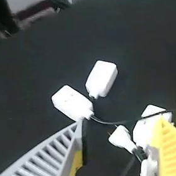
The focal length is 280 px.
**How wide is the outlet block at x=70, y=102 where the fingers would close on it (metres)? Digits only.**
0.034

